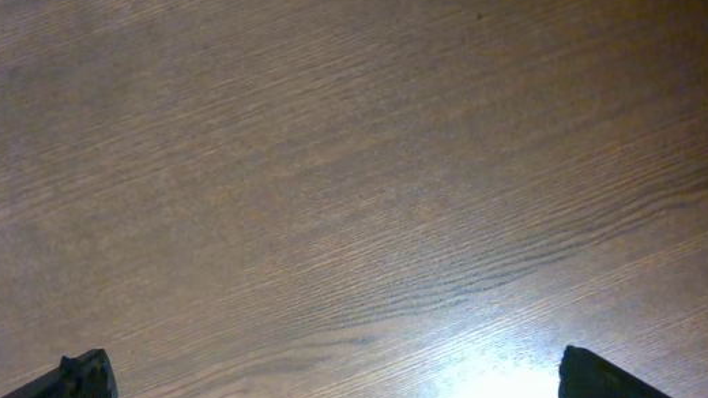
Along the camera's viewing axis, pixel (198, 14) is 32 cm out.
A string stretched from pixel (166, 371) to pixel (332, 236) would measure 15 cm.
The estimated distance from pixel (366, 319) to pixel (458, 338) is 7 cm.
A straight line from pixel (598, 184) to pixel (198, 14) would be 33 cm long.
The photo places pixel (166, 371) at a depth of 30 cm.
